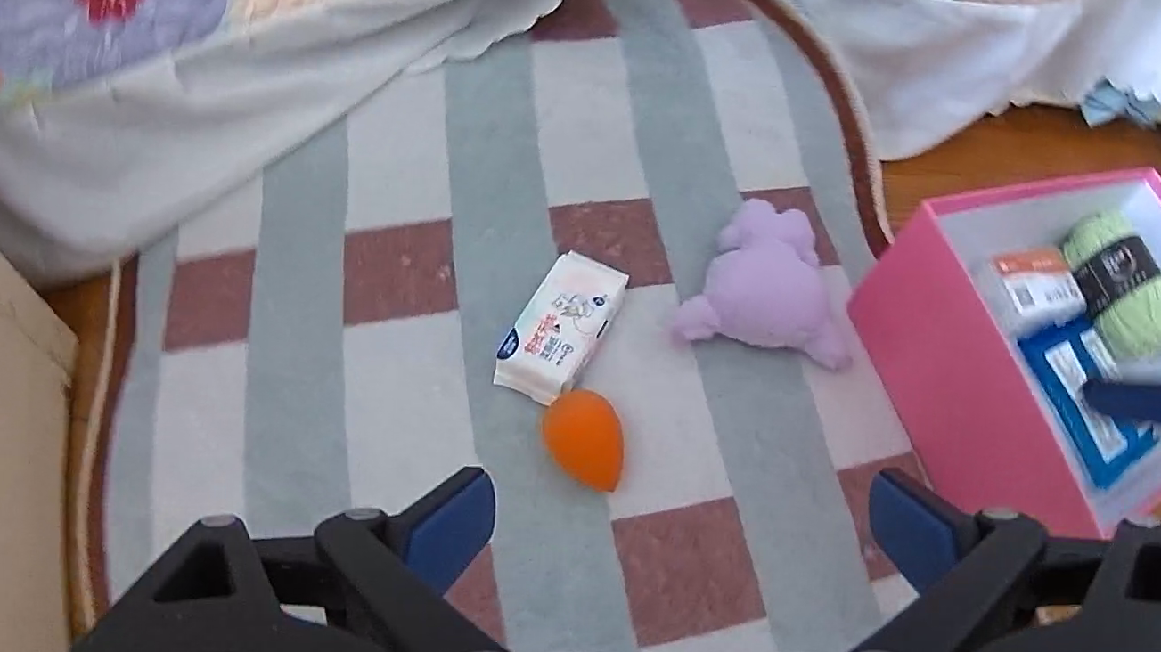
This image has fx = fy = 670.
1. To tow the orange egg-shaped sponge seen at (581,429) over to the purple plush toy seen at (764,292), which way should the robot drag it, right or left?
right
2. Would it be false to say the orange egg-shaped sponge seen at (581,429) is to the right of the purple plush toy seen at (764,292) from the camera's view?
yes
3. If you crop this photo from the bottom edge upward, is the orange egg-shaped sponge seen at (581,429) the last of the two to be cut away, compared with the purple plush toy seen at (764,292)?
no
